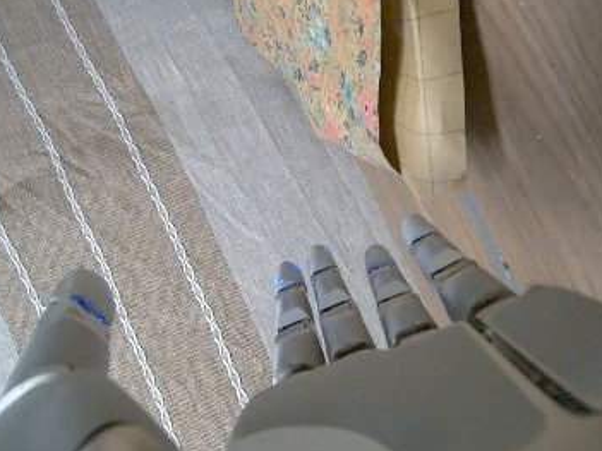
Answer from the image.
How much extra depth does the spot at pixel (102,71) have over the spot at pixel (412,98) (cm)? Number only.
39.2
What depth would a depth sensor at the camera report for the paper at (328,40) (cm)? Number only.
28.6
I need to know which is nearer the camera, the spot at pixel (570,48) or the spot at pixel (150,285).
spot at pixel (570,48)
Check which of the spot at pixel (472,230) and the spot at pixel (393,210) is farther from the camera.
spot at pixel (393,210)
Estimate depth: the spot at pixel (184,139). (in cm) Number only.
57.0
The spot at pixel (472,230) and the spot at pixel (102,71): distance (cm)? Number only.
57.3
